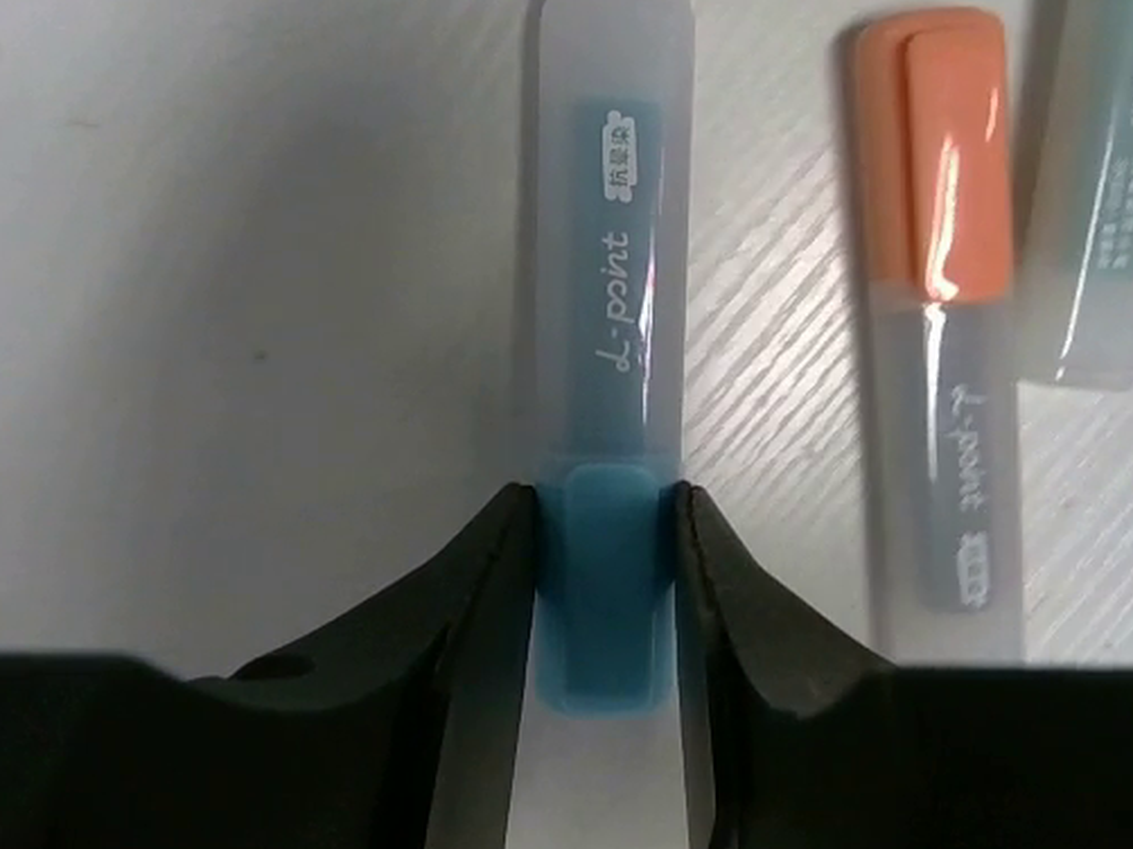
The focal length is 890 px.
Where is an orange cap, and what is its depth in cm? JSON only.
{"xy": [931, 100], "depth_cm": 13.2}
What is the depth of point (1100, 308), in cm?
14.3
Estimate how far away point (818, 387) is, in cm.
15.5
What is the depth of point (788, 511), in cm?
15.9
